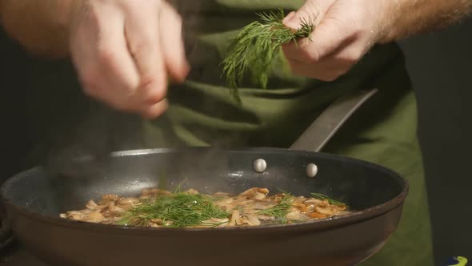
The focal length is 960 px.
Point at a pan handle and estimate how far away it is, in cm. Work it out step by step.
Pixel: (331, 121)
Edge pixels: (297, 150), (376, 89)
Apparent span = √((376 − 297)² + (150 − 89)²) = 100 px
True span ≈ 8.0 cm
Depth = focal length × true span ÷ apparent span = 960 × 8.0 ÷ 100 = 76.8 cm
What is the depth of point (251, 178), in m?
0.77
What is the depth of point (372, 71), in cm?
86.0
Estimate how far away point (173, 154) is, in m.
0.76
